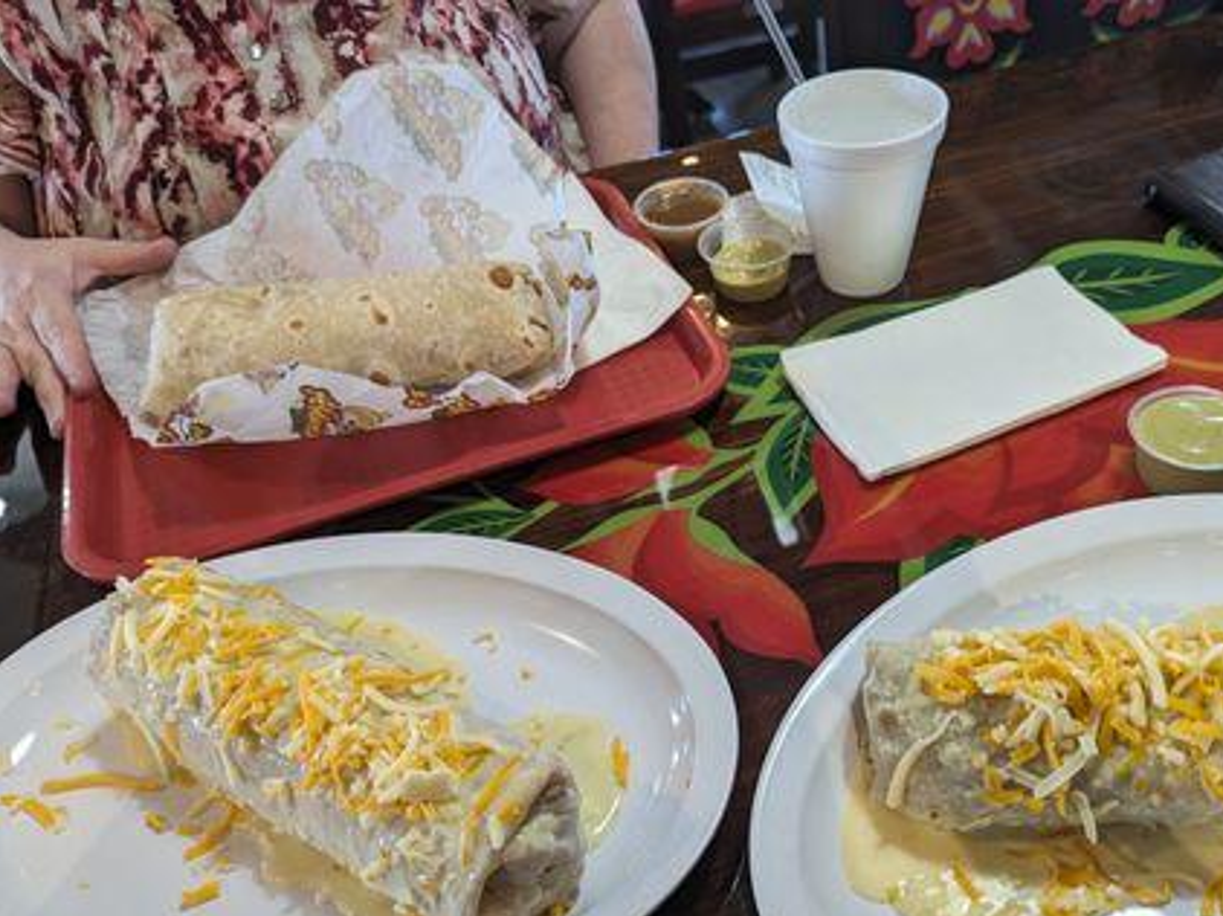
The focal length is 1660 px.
**Question:** Which is nearer in depth, the spot at pixel <630, 714> or the white paper napkin @ <963, 372>?
**Answer:** spot at pixel <630, 714>

**Question:** Need to know the nearer one: the spot at pixel <436, 853> or the red plastic tray @ <357, 465>.
**Answer:** spot at pixel <436, 853>

**Question:** Tell me how far into the scene the flour tortilla @ <352, 329> sits, measured from the camera. (in cm) A rough figure will do. Number only.
**Answer:** 86

**Question:** The paper burrito wrapper @ <383, 227> is how far from the camera, in cm? A rough figure will do. Number only.
**Answer:** 95

**Question:** Distance from the white paper napkin @ <963, 372> to the flour tortilla @ <352, 329>, in cm? A rough figure will do. Number only.
**Answer:** 32

**Question:** Please give distance of the red plastic tray @ <357, 465> from the paper burrito wrapper @ <383, 227>. (in cm) A rough figure will do. Number only.
**Answer:** 18

**Question:** the depth at the spot at pixel <195, 340>, in cm? A rough figure will do. Number only.
**Answer:** 86

**Question:** What's the camera depth reading for the spot at pixel <357, 181>, in cm? A rough figure will do. Number only.
**Answer:** 95

